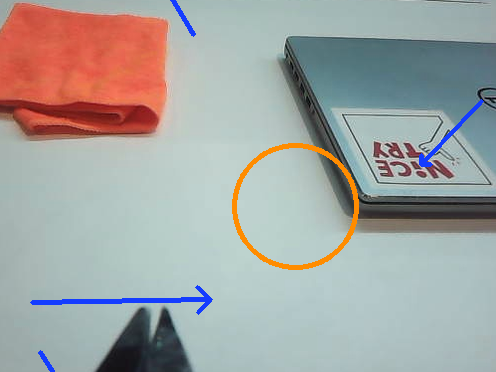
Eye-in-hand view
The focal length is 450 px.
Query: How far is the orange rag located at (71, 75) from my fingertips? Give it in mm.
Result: 313 mm in a straight line.
